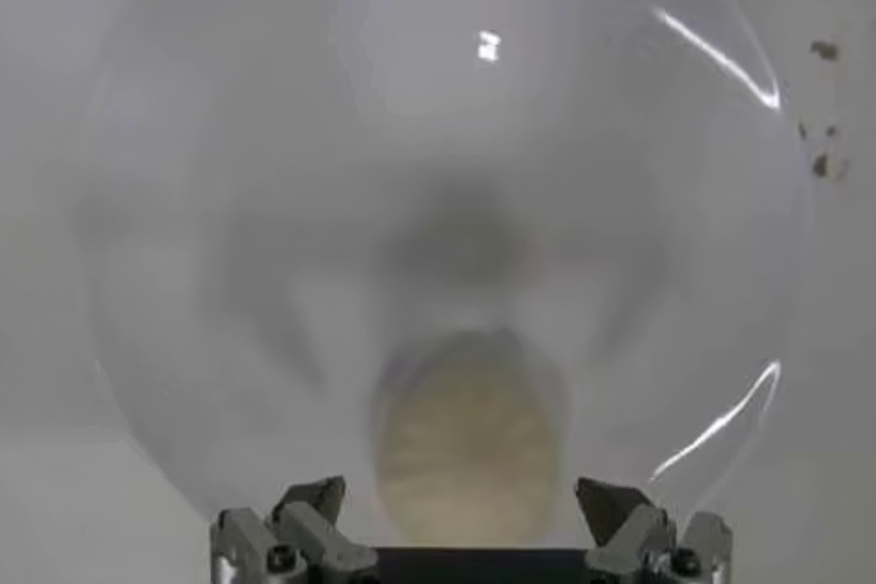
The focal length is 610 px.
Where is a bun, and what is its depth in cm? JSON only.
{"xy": [468, 446], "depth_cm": 28.3}
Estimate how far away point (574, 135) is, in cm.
28.2
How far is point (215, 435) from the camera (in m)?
0.27
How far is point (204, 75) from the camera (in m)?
0.26
